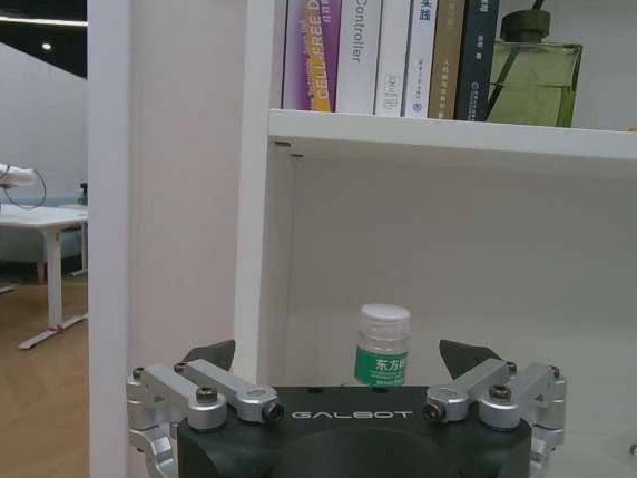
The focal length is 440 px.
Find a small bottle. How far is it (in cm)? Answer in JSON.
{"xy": [384, 330], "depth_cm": 32.8}
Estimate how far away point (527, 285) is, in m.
0.543
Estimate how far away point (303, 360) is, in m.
0.565
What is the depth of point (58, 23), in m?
4.401
